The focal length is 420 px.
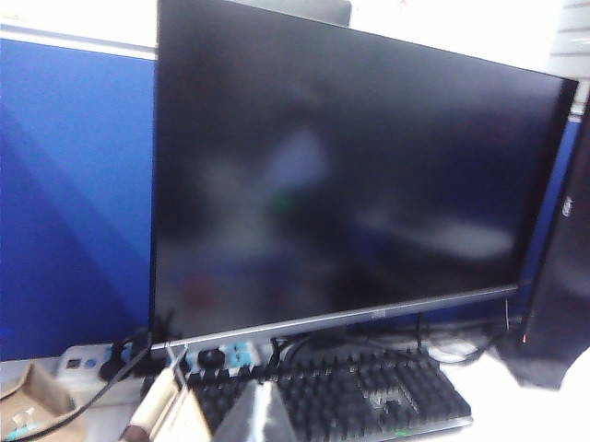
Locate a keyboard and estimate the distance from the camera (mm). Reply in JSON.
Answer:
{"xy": [369, 397], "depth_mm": 572}

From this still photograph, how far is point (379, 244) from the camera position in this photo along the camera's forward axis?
1.815ft

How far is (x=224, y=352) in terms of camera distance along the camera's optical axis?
0.64 m

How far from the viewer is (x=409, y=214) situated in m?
0.56

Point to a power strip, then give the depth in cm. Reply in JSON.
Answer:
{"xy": [84, 362], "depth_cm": 58.6}

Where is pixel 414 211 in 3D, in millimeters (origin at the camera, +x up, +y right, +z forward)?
(14, 150, 562)

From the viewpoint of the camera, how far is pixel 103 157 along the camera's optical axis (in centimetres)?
54.8

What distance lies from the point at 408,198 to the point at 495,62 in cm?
20.8

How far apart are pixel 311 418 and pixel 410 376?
6.72 inches

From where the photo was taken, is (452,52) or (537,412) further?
(537,412)

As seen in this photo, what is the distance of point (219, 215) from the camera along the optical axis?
0.44m

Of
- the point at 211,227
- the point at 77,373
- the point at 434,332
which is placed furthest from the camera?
the point at 434,332

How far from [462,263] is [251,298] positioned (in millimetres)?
340

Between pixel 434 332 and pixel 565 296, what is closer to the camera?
pixel 565 296

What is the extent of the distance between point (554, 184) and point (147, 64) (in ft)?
2.16

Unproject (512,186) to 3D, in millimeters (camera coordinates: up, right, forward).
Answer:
(54, 316, 635)

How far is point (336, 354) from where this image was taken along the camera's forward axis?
0.65m

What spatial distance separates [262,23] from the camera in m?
0.40

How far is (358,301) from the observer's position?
569mm
